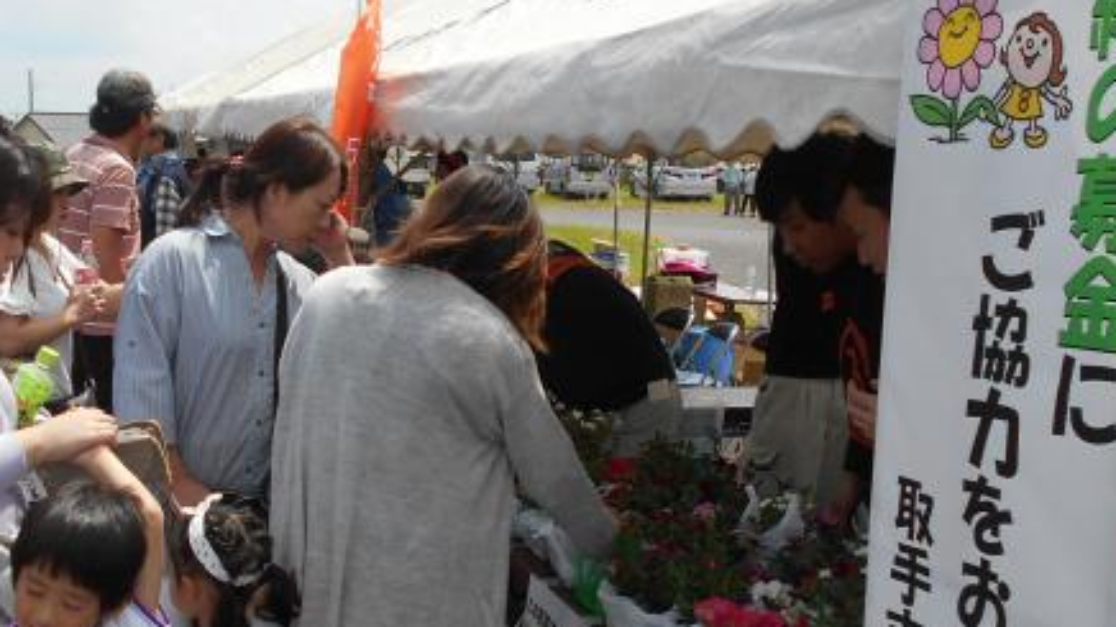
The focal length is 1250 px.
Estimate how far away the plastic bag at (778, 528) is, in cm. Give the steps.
Opposite edges: (741, 524), (807, 524)
True size ≈ 17.7 cm
Size in pixels = 807 − 741 = 66 px
Distance from the camera = focal length × true size / size in pixels = 1250 × 17.7 / 66 = 335.2 cm
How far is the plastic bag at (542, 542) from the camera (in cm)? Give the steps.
Opposite edges: (516, 512), (577, 573)
True size ≈ 25.2 cm
Size in pixels = √((577 − 516)² + (573 − 512)²) = 86 px
Distance from the camera = focal length × true size / size in pixels = 1250 × 25.2 / 86 = 366.3 cm
